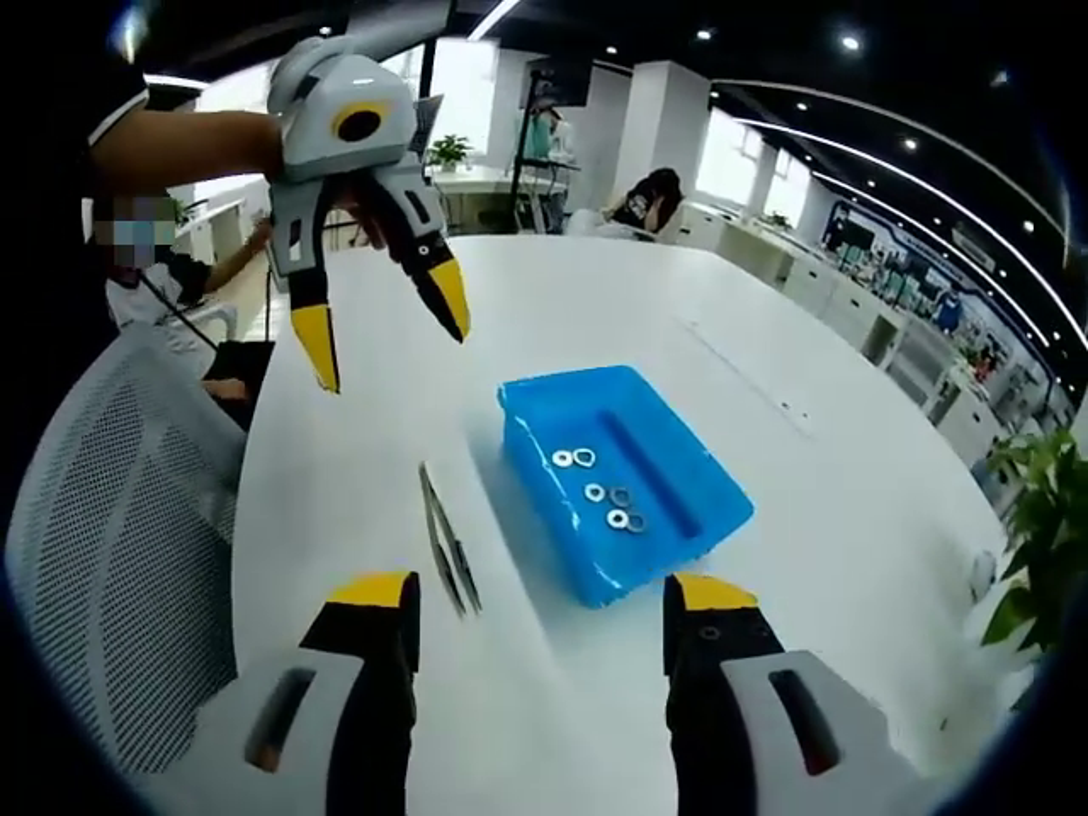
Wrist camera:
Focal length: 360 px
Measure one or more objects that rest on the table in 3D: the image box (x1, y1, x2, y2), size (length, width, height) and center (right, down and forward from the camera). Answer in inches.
- blue plastic tray: [498, 366, 753, 607], [6.6, 4.9, 2.1], [1.9, 1.8, 9.7] in

